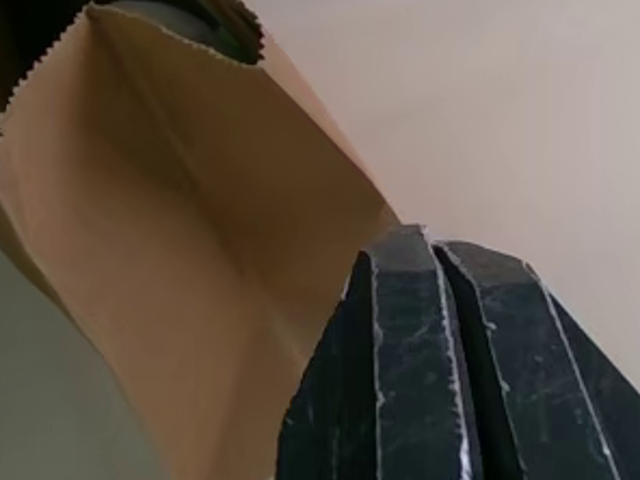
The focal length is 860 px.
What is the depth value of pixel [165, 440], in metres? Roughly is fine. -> 0.21 m.
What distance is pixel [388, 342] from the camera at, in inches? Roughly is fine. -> 3 in.
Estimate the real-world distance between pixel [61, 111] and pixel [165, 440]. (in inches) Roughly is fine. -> 3 in.
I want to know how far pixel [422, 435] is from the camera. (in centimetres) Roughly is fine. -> 6 cm.
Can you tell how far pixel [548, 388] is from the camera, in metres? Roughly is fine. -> 0.07 m.
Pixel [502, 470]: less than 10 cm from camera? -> Yep.
